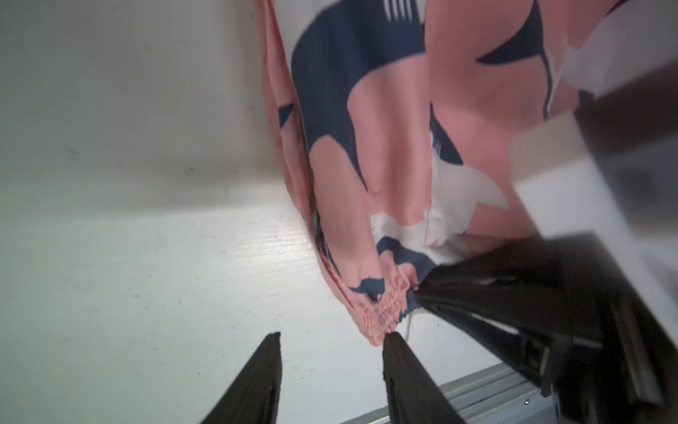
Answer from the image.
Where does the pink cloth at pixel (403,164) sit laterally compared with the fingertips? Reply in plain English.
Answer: Estimate: 0.033 m to the right.
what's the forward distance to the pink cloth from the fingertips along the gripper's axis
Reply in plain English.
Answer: 0.051 m or so.
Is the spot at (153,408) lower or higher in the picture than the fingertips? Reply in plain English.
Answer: The spot at (153,408) is lower in the picture.
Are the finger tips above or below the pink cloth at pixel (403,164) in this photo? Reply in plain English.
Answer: In the photo, the finger tips are below the pink cloth at pixel (403,164).
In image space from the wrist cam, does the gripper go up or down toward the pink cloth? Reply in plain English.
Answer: Should be up.
